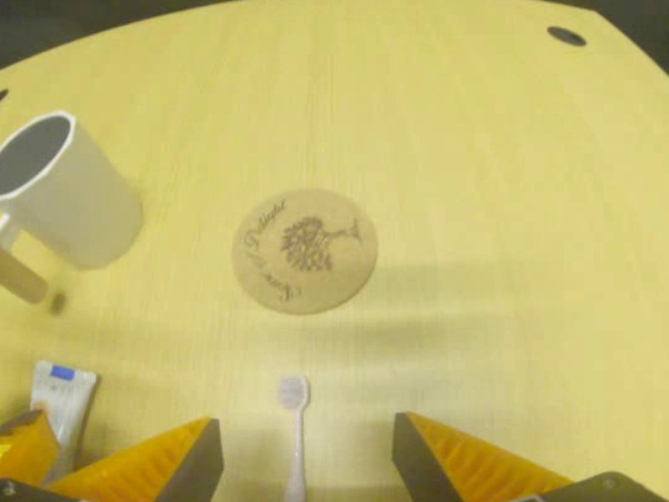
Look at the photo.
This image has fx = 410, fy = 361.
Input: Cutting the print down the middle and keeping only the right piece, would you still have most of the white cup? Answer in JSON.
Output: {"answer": "no"}
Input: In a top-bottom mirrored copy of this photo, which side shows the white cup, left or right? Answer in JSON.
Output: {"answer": "left"}
